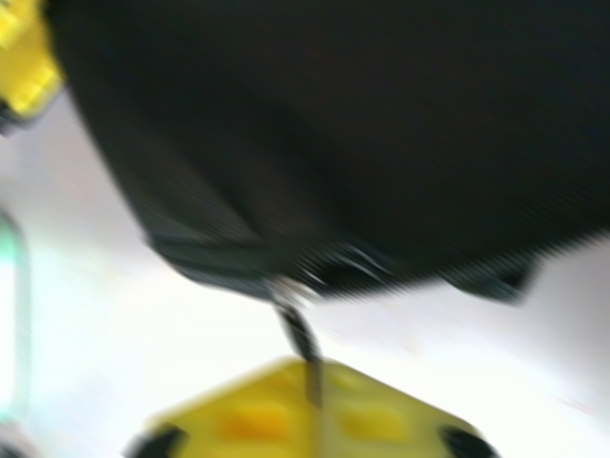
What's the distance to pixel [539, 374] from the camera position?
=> 7.1 in
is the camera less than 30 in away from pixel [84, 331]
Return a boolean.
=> True
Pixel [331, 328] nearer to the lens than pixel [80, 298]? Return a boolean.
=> True
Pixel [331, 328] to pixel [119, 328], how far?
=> 7.5 in
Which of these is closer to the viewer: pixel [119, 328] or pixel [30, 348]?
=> Pixel [119, 328]
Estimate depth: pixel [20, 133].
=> 14.9 in
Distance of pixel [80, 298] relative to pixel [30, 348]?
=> 4.4 in
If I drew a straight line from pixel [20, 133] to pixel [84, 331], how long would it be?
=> 7.4 in
